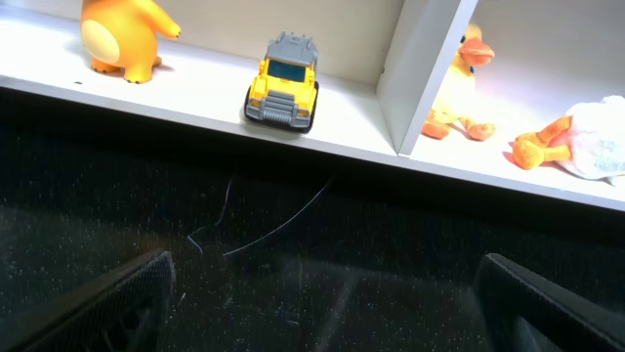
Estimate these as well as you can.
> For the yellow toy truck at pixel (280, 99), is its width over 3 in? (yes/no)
No
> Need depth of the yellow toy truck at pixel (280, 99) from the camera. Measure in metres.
Around 0.260 m
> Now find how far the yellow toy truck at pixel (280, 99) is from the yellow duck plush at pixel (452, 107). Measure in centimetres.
Around 20.9 cm
